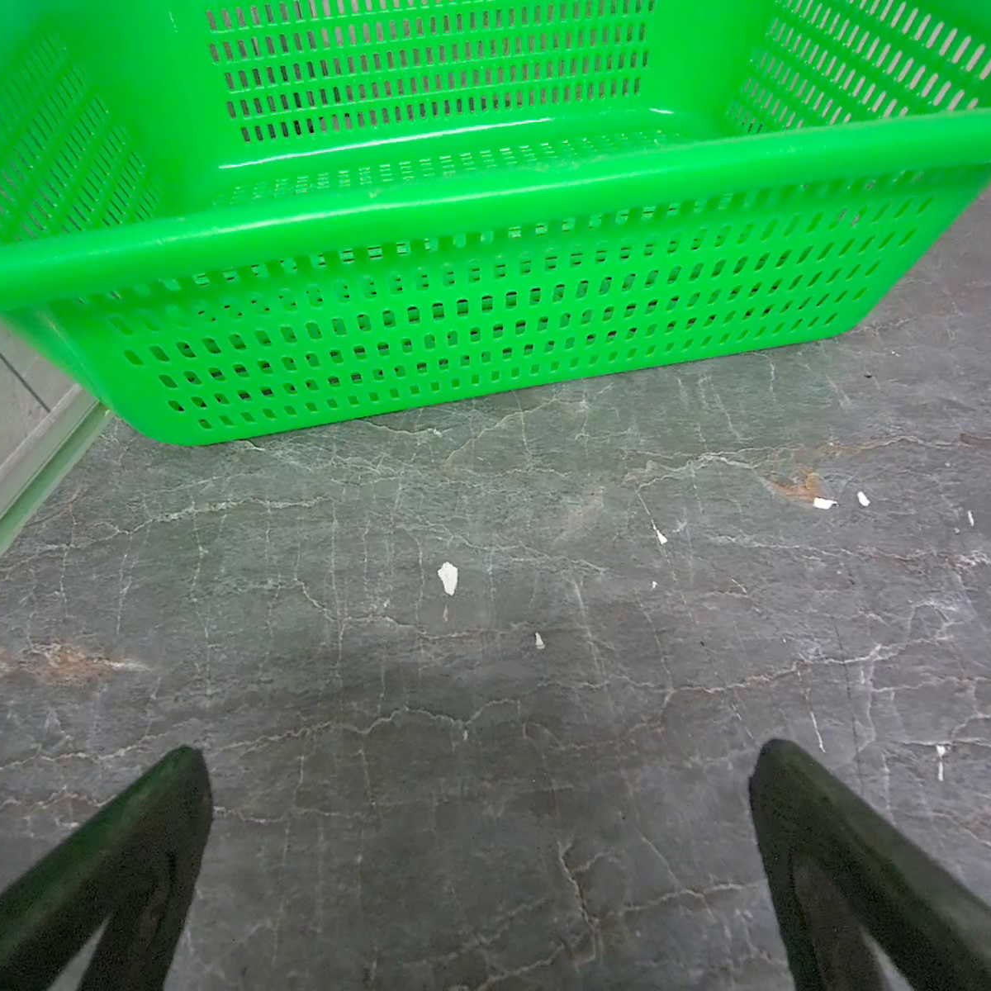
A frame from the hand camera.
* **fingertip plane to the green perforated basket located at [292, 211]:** 2.7 in.
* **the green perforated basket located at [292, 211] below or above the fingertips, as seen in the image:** Above.
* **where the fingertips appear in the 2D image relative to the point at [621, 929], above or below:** Above.
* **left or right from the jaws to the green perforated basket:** Left.
